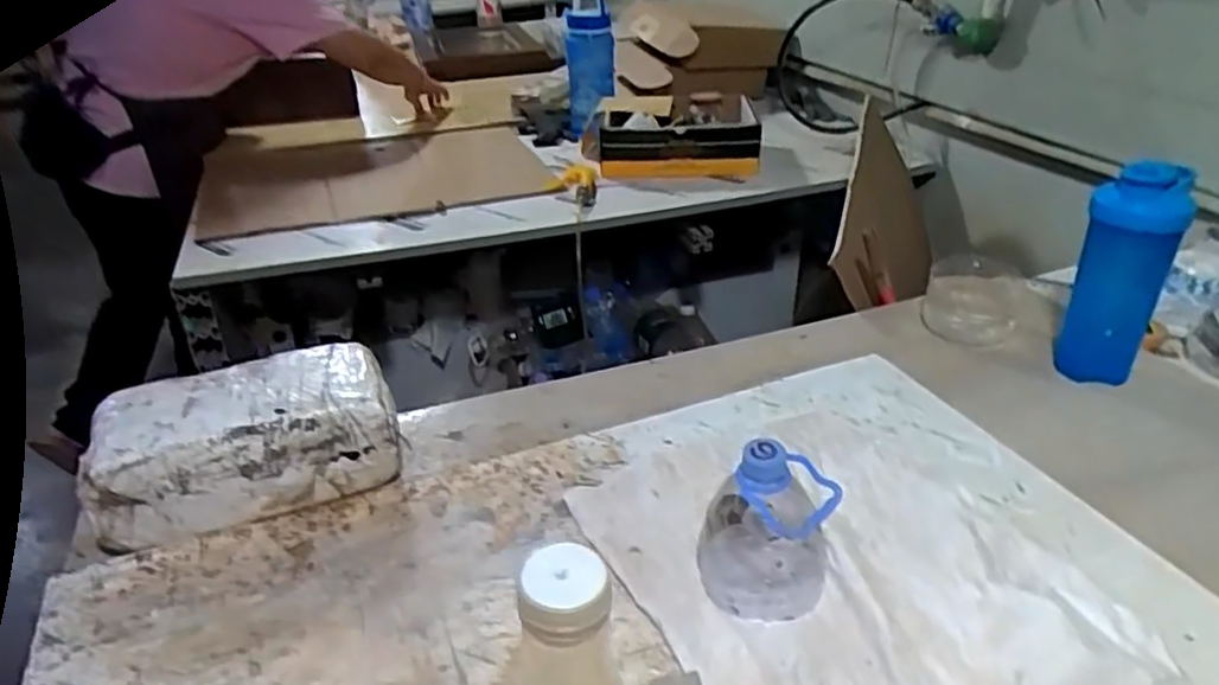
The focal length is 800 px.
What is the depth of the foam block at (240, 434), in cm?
70.7
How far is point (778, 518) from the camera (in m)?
0.554
